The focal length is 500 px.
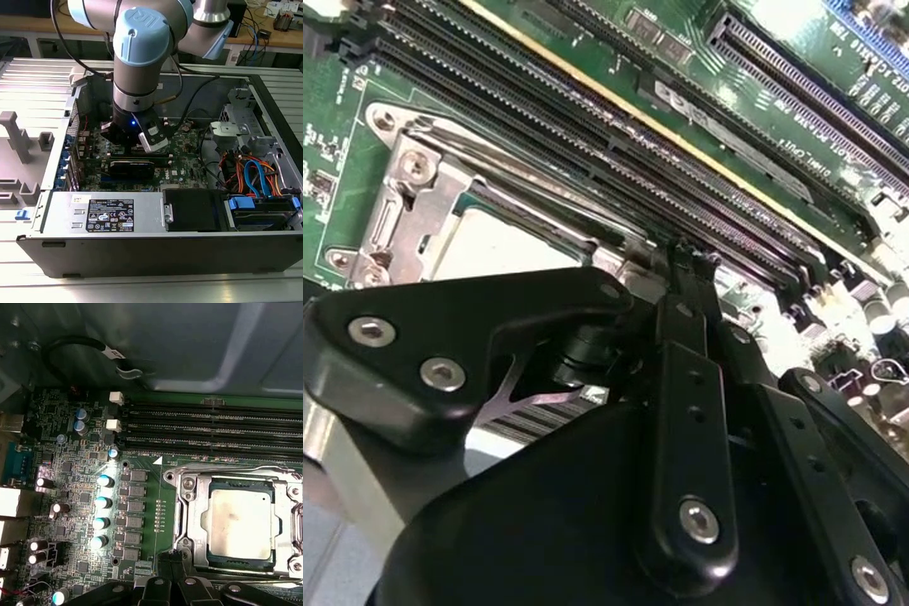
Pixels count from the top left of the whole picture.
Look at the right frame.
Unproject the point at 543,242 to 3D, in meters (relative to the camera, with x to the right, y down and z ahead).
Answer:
(-0.018, -0.018, 0.150)

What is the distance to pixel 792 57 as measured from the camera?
0.110m

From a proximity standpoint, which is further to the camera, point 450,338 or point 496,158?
point 496,158

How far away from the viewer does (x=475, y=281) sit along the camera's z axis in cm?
9.7

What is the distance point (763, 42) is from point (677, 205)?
1.99 inches

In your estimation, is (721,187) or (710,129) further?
(721,187)

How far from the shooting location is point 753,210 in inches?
5.64

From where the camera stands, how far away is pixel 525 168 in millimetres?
142

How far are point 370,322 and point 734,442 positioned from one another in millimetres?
66

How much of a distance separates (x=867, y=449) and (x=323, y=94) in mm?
157

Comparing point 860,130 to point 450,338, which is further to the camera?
point 860,130

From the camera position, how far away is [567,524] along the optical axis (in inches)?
2.58

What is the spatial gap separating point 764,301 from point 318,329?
5.25 inches

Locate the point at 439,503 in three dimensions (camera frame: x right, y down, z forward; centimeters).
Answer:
(-2.0, 2.4, 6.3)

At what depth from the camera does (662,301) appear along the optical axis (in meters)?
0.127

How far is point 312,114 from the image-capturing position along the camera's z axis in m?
0.138

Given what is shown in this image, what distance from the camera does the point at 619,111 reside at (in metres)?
0.126
